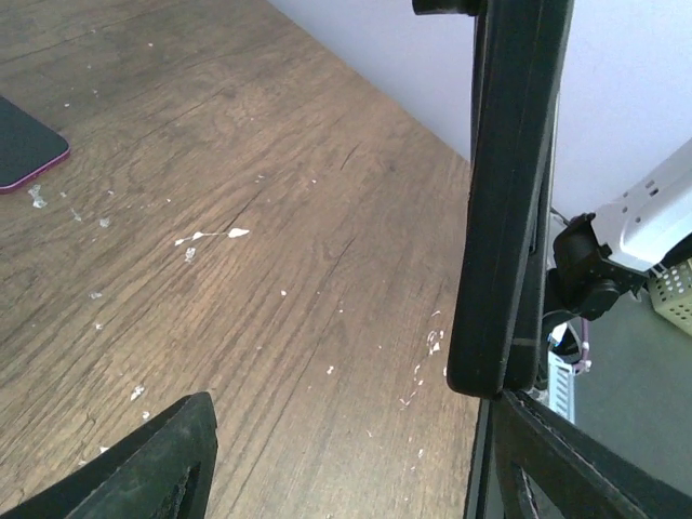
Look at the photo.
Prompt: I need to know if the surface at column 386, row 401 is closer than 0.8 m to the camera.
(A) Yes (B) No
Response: A

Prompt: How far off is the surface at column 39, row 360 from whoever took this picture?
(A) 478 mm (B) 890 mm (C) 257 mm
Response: C

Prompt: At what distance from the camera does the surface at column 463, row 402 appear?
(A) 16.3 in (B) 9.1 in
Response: A

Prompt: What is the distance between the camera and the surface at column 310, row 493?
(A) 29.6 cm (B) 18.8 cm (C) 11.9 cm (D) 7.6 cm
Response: A

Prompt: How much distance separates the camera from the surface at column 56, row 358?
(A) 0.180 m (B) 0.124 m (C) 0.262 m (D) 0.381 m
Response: C

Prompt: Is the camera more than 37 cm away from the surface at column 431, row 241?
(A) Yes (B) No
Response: A

